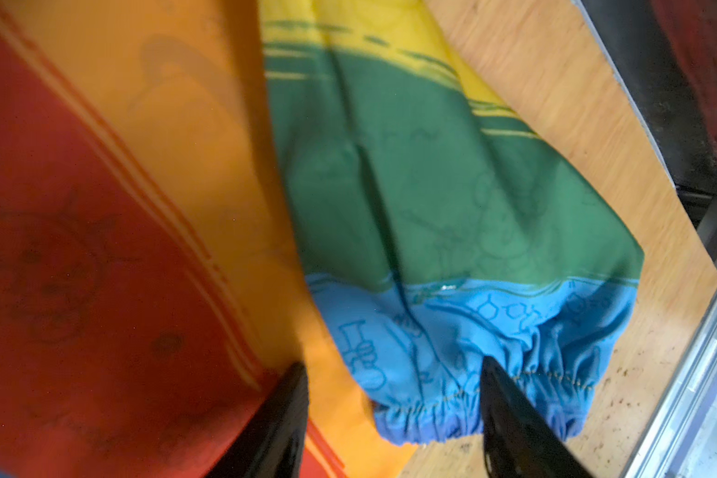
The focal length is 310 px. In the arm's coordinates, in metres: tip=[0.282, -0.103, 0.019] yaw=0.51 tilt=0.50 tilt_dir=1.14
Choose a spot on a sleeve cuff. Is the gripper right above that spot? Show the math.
Sleeve cuff: pixel (558, 393)
Going straight down, the gripper lands at: (385, 376)
Error right in the image ≈ 0.067 m
Error up in the image ≈ -0.020 m
Image right, in the arm's axes = (cos(yaw), sin(yaw)) = (cos(0.51), sin(0.51)) = (0.873, 0.488)
Image up, in the arm's axes = (-sin(yaw), cos(yaw)) = (-0.488, 0.873)
Move = error right * image right + error up * image up = 0.067 * (0.873, 0.488) + (-0.020) * (-0.488, 0.873) = (0.068, 0.015) m
Target = tip + move = (0.282, -0.103) + (0.068, 0.015) = (0.350, -0.088) m
Length of the move = sqrt(0.068^2 + 0.015^2) = 0.070 m
Lined up (within 0.02 m)? 0.070 >= 0.02, so no
